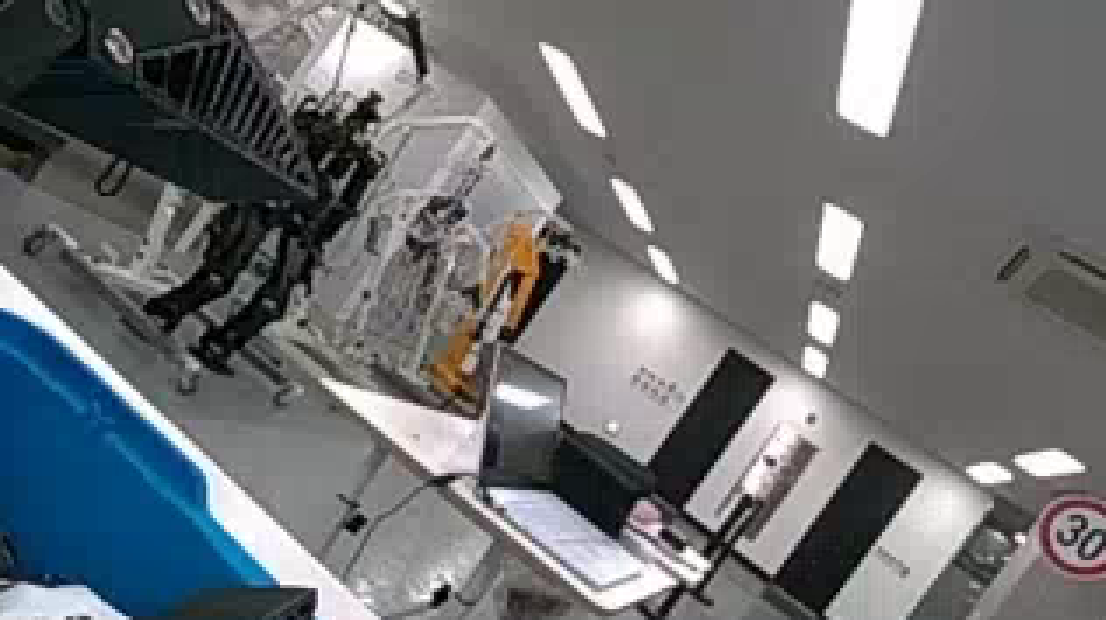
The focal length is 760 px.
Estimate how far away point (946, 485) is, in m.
8.14
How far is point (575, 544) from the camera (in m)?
1.24
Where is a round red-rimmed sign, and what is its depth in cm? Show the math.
Location: (1086, 537)
Endpoints: (1071, 571), (1098, 503)
Span in the image = sqrt((1098 - 1071)^2 + (571 - 503)^2) = 73 px
True span ≈ 41.0 cm
Distance from the camera = focal length * true span / span in the image = 760 * 41.0 / 73 = 426.8 cm
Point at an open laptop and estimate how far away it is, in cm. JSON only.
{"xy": [526, 425], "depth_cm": 132.8}
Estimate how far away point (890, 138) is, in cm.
368.5
